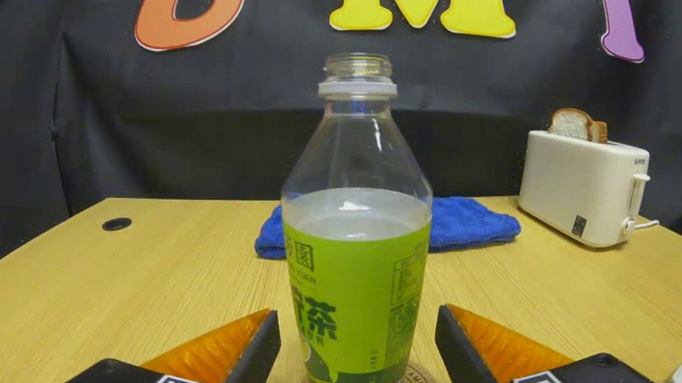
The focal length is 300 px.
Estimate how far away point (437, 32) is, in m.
0.41
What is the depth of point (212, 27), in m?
0.41
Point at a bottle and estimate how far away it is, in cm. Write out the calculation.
Pixel: (357, 191)
Edge pixels: (284, 230), (429, 230)
Apparent size = 429 - 284 = 145 px
Real size ≈ 5.1 cm
Distance = focal length * real size / apparent size = 300 * 5.1 / 145 = 10.6 cm
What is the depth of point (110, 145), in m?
0.47
